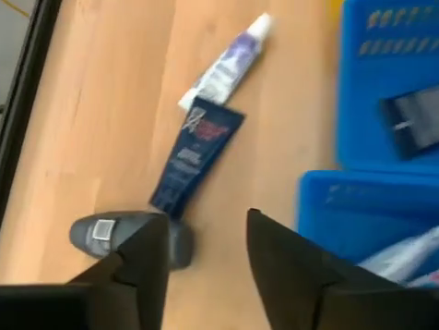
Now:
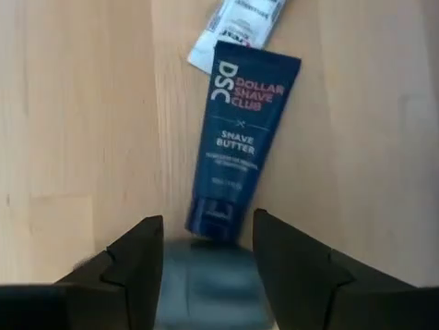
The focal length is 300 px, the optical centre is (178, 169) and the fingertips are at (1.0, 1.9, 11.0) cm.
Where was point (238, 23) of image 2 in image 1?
[210, 87]
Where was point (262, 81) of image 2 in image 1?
[216, 123]
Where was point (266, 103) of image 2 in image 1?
[215, 136]
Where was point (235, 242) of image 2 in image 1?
[179, 216]
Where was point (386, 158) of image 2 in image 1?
[285, 182]
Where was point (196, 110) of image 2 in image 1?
[177, 135]
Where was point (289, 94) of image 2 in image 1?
[233, 134]
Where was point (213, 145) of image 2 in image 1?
[176, 155]
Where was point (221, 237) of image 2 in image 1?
[169, 211]
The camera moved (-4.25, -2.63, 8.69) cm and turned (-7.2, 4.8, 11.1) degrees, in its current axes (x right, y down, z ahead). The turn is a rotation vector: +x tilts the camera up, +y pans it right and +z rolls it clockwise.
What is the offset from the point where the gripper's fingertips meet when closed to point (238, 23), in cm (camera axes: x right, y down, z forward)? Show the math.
Match in image 1: (210, 87)
Lens distortion: small
With the camera's turn undone = (210, 87) rotated by (7.2, -4.8, -11.1) degrees = (165, 43)
Parallax in x = 165 - 238 = -73 px
Pixels from centre = 165 - 178 = -13 px
Depth = (focal length · move right - pixels from centre · move ahead) / parallax = (300 · (-4.25) - (-13) · 8.69) / (-73) = (-1275 - (-112.97)) / (-73) = -1162.03 / (-73) = 15.9 cm
Right of the camera = (x - centre x) · depth / focal length = (238 - 178) · 15.9 / 300 = 3.2 cm
Down from the camera = (y - centre y) · depth / focal length = (23 - 169) · 15.9 / 300 = -7.7 cm
Offset = (right, down, depth) - fingertips = (3.2, -7.7, 15.9) - (1.0, 1.9, 11.0) = (2.2, -9.6, 4.9) cm
Between the fingers? no
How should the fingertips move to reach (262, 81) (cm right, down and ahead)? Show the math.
Match in image 1: (216, 123)
Lens distortion: small
With the camera's turn undone = (216, 123) rotated by (7.2, -4.8, -11.1) degrees = (178, 80)
Parallax in x = 178 - 262 = -84 px
Pixels from centre = 178 - 178 = 0 px
Depth = (focal length · move right - pixels from centre · move ahead) / parallax = (300 · (-4.25) - 0 · 8.69) / (-84) = (-1275 - 0) / (-84) = -1275 / (-84) = 15.2 cm
Right of the camera = (x - centre x) · depth / focal length = (262 - 178) · 15.2 / 300 = 4.3 cm
Down from the camera = (y - centre y) · depth / focal length = (81 - 169) · 15.2 / 300 = -4.5 cm
Offset = (right, down, depth) - fingertips = (4.3, -4.5, 15.2) - (1.0, 1.9, 11.0) = (3.3, -6.4, 4.2) cm
Between the fingers? no
